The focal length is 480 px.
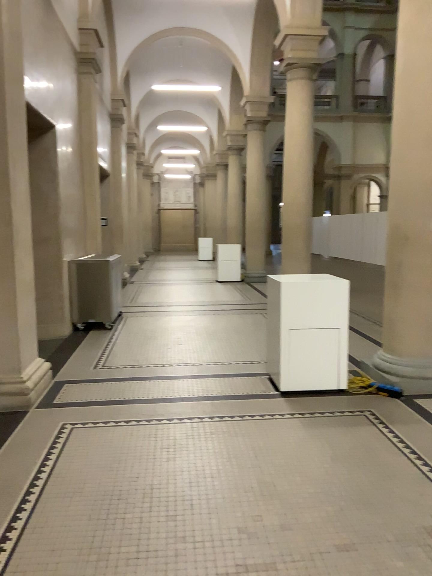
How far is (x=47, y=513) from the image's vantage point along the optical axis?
2.47 m

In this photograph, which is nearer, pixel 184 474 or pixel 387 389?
pixel 184 474

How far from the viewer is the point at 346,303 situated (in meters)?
4.17

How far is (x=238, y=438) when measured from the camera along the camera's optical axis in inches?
131

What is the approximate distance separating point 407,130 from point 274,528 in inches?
134

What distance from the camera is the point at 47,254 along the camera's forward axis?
483 centimetres

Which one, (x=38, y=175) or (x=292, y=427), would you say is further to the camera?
(x=38, y=175)

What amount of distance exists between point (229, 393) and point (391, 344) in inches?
62.6

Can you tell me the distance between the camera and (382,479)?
9.12 ft

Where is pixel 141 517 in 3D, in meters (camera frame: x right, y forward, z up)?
(-0.38, 2.43, -1.17)

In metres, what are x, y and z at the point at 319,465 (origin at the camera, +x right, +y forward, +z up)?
(0.63, 2.94, -1.10)

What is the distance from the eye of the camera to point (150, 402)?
3.99 meters

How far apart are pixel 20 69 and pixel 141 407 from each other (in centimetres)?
296

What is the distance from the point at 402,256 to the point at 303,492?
96.3 inches

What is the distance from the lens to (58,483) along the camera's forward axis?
274 cm

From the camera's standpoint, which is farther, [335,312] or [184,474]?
[335,312]

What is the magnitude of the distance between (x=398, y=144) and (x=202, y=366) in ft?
9.06

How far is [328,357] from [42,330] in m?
2.86

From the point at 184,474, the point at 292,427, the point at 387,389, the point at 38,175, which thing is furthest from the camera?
the point at 38,175

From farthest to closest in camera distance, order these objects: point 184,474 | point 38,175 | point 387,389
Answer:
point 38,175
point 387,389
point 184,474

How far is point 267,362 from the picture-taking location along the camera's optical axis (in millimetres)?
4797

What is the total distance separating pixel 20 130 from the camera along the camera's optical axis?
391 centimetres

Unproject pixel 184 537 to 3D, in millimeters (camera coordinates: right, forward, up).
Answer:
(-154, 2273, -1194)
